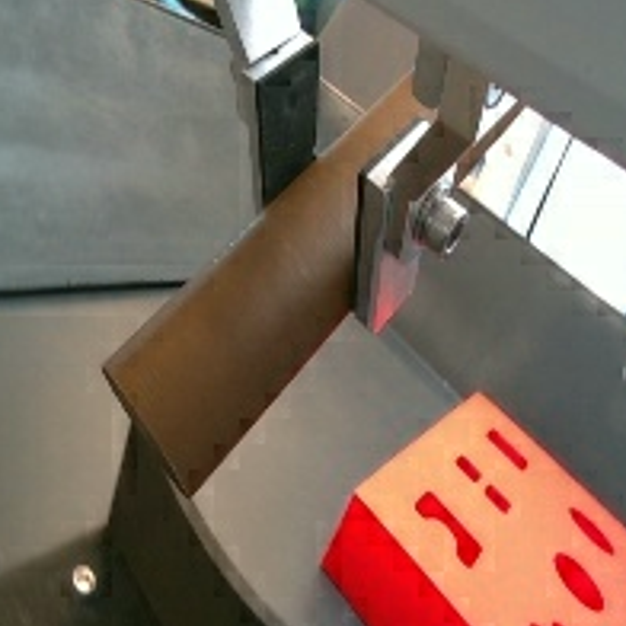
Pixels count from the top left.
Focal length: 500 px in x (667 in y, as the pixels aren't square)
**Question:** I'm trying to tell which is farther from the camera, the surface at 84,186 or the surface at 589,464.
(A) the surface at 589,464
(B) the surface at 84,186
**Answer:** A

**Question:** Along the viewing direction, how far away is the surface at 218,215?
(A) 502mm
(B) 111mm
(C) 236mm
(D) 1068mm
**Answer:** A

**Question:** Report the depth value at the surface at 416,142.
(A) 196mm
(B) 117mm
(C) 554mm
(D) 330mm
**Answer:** B

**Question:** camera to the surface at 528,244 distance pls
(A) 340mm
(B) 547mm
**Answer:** B

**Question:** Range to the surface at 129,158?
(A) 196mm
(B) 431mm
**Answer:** B

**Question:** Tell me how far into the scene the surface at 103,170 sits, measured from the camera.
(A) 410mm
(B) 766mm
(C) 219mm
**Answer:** A

